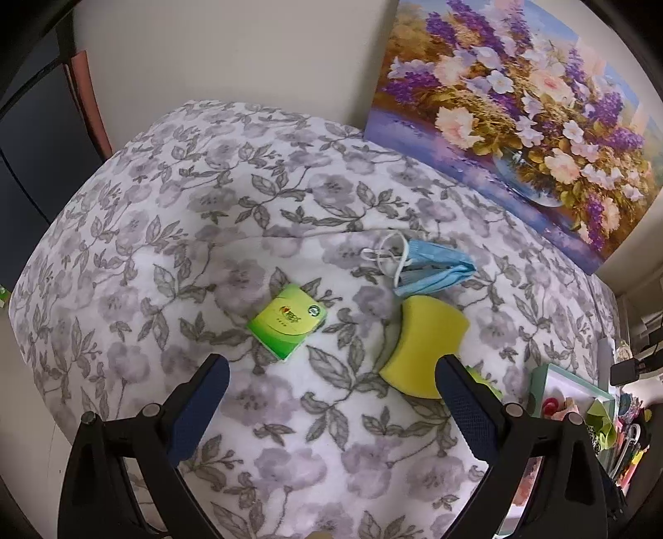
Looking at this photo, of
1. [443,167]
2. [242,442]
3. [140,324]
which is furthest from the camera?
[443,167]

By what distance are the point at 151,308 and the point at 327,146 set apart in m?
0.36

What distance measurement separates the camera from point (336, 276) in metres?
0.28

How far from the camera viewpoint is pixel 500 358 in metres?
0.25

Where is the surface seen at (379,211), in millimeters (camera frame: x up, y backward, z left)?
(99, -330, -67)

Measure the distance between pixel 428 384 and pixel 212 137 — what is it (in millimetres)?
514

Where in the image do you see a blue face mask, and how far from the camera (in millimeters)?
(431,272), 249 millimeters

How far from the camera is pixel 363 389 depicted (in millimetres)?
229

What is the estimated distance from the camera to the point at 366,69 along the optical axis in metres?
0.34

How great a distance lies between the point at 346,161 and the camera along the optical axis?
373 millimetres

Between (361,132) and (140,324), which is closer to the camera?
(140,324)

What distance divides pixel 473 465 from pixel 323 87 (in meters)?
0.64

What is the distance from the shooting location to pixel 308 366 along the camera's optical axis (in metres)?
0.23

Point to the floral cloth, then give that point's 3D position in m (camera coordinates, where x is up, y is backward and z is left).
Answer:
(199, 232), at (0.066, -0.287, 0.165)

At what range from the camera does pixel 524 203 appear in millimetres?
348

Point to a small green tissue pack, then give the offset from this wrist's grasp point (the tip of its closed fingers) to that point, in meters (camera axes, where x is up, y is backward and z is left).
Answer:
(287, 321), offset (0.001, -0.097, 0.039)

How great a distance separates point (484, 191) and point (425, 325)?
31.9 centimetres

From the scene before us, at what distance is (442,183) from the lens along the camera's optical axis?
378 mm

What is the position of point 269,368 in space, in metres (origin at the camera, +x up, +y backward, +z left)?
(-0.080, -0.229, 0.058)

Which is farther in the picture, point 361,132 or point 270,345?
point 361,132

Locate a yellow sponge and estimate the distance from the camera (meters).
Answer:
[427,353], 0.213 meters
